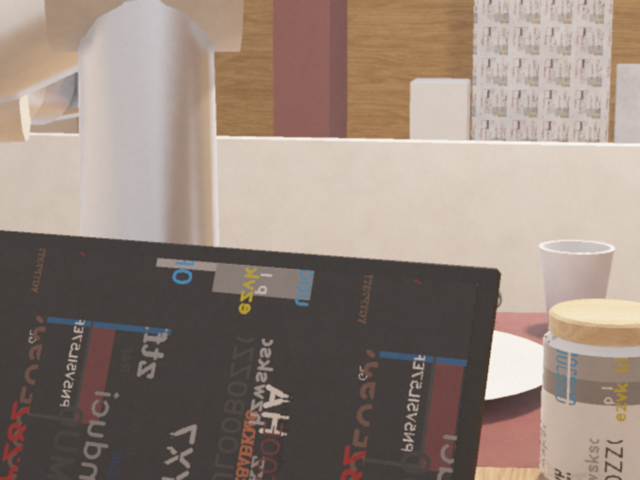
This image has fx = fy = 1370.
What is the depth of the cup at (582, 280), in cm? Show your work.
True size ≈ 6.0 cm
Endpoints: (544, 285), (608, 278)
Apparent size = √((608 − 544)² + (285 − 278)²) = 64 px
Distance = focal length × true size ÷ apparent size = 1370 × 6.0 ÷ 64 = 128.4 cm
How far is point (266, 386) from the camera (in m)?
0.680
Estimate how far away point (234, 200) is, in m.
1.678
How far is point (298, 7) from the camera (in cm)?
355.3
